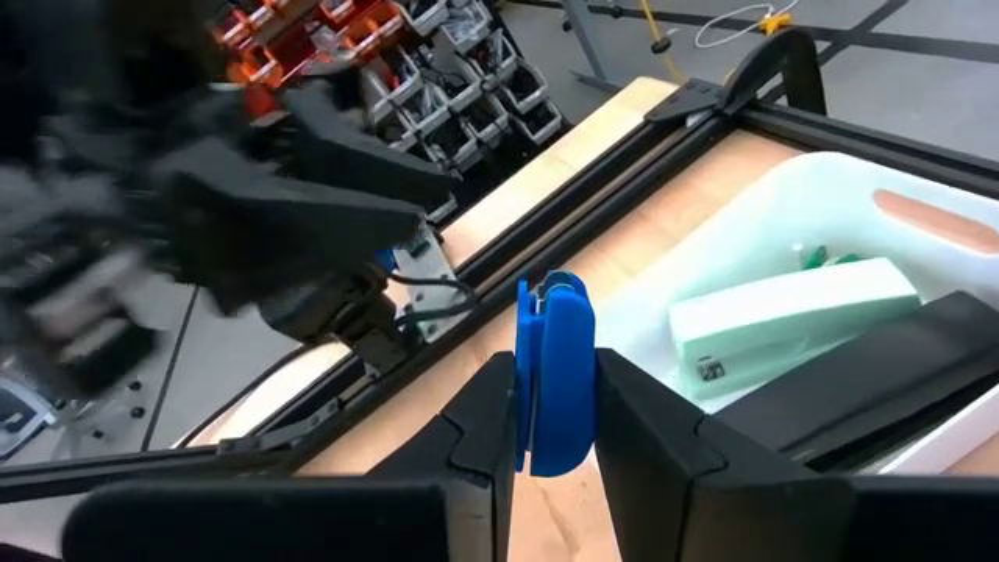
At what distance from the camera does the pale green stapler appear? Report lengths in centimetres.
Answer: I'd estimate 24.5 cm.
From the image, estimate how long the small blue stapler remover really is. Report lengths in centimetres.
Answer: It measures roughly 3.9 cm.
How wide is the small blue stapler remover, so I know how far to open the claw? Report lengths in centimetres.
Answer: 1.5 cm, roughly.
